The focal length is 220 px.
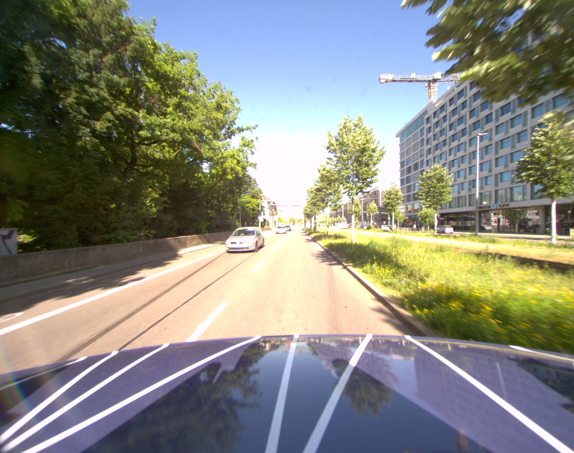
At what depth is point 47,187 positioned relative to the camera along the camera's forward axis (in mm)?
7478

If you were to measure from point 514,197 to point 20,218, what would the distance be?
174 ft

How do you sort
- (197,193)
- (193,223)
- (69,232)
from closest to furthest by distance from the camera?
1. (69,232)
2. (193,223)
3. (197,193)

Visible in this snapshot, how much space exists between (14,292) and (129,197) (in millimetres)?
6369

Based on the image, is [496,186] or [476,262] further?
[496,186]

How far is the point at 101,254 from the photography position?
337 inches

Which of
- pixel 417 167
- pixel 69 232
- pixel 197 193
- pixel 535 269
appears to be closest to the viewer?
pixel 535 269

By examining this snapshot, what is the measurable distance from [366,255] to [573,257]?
533 cm

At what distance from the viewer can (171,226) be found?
14.8 meters

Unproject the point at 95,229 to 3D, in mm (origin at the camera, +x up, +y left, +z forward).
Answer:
(-150, 7917, 9386)

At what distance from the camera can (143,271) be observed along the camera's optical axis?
347 inches

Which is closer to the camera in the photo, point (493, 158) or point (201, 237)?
point (201, 237)

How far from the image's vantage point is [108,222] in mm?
9868

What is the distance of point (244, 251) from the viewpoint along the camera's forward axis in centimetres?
1192

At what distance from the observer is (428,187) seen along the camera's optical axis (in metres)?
21.5

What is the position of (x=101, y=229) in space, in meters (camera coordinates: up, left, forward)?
(-0.15, 8.03, 9.80)

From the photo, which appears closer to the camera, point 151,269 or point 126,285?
point 126,285

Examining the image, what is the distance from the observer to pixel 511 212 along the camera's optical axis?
4348 centimetres

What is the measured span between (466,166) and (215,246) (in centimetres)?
5178

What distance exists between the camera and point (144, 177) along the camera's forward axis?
13321 millimetres

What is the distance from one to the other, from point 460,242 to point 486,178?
116 ft

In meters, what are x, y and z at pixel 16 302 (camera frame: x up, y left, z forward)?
(-1.75, 6.23, 5.30)

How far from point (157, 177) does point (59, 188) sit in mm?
7497
